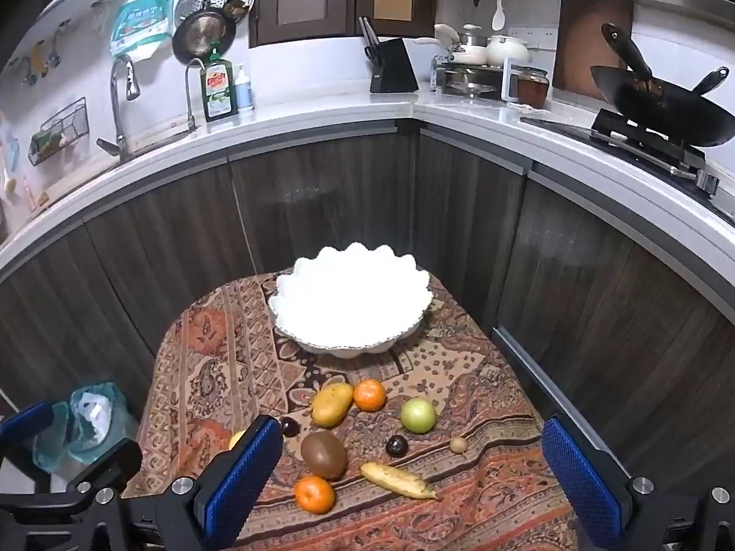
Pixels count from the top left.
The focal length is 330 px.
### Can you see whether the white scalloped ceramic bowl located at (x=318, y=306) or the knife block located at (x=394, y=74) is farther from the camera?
The knife block

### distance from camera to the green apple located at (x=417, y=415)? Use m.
Approx. 0.408 m

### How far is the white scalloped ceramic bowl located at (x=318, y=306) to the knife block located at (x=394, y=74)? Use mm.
Approx. 922 mm

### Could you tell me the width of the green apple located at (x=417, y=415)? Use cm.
Approx. 4.8 cm

